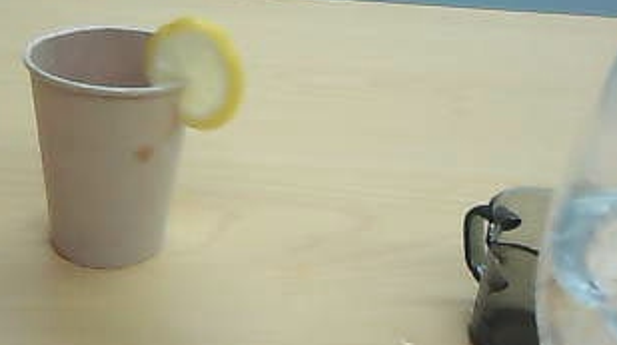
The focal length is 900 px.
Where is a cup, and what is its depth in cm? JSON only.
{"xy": [110, 132], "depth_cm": 37.0}
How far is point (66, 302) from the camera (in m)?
0.382
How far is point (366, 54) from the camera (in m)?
0.691
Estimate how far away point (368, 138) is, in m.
0.558
